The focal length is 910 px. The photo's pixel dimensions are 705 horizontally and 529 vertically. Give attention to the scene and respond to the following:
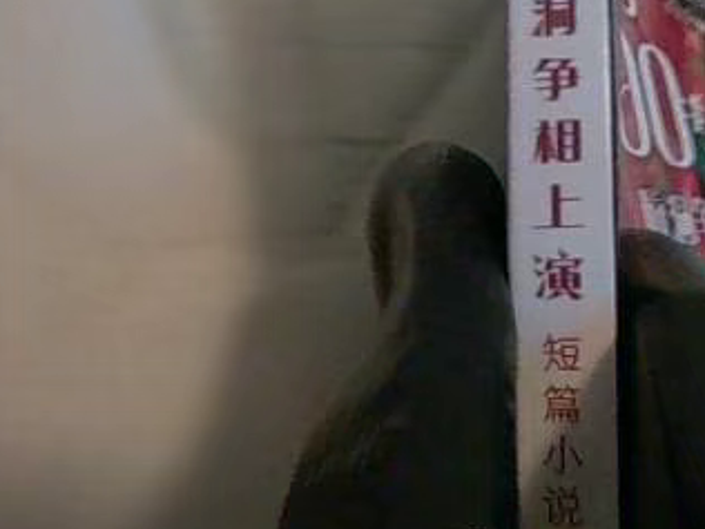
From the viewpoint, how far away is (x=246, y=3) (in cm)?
17.4

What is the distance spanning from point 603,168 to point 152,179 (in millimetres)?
96

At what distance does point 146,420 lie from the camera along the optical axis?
13.8cm

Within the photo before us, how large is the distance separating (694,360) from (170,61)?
0.121 m

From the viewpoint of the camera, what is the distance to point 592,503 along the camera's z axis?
72 mm

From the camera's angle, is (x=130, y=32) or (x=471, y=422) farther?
(x=130, y=32)

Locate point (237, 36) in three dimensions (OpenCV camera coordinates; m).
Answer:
(-0.021, -0.042, 0.171)

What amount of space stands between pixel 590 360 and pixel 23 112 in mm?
111

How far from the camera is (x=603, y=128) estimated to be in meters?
0.074

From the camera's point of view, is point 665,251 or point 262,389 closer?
point 665,251

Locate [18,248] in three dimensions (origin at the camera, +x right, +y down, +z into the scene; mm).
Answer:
(-49, -3, 143)

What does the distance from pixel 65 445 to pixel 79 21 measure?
73mm

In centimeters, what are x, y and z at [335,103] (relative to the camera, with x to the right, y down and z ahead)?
(-0.3, -3.0, 17.1)

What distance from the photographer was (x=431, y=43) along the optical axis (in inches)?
7.21

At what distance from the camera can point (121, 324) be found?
0.143 meters

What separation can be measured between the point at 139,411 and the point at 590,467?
8.3 cm

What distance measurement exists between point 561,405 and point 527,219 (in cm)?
1.5

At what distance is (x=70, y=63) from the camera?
158 mm

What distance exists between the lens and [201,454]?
0.140 metres

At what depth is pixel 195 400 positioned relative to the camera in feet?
0.466

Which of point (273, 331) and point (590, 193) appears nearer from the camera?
point (590, 193)
